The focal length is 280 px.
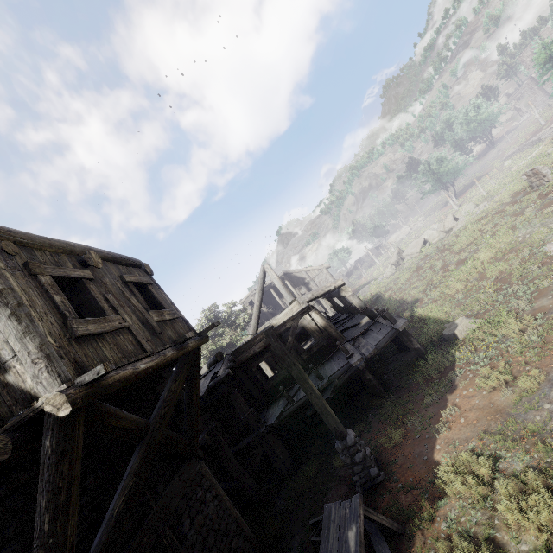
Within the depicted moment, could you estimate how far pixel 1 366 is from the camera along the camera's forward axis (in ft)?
11.9

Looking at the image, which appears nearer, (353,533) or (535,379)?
(353,533)

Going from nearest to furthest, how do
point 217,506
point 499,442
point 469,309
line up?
point 499,442, point 217,506, point 469,309

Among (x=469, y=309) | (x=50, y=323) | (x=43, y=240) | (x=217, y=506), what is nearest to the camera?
(x=50, y=323)

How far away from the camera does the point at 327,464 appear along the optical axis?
9.54 meters

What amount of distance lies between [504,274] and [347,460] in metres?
10.9

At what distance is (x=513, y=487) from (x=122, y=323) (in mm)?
7401

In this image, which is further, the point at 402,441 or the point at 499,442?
the point at 402,441

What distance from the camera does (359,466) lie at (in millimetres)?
7188

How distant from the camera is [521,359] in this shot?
23.3 feet

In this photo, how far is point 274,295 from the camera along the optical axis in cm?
3628

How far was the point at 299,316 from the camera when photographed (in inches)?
302

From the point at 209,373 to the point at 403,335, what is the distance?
8720 mm

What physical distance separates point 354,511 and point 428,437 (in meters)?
3.05

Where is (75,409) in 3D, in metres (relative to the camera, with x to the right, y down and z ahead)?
(-2.48, 1.64, 3.41)

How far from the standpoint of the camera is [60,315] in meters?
4.26

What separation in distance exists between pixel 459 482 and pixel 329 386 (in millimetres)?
5934

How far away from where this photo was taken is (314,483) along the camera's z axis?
912 centimetres

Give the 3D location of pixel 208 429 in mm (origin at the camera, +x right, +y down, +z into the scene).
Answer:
(-2417, 5465, 9852)

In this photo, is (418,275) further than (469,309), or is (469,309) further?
(418,275)

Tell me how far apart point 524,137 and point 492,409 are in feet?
215

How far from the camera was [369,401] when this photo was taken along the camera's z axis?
11336 millimetres

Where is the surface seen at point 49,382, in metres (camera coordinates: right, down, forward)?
(-2.85, 1.33, 3.48)
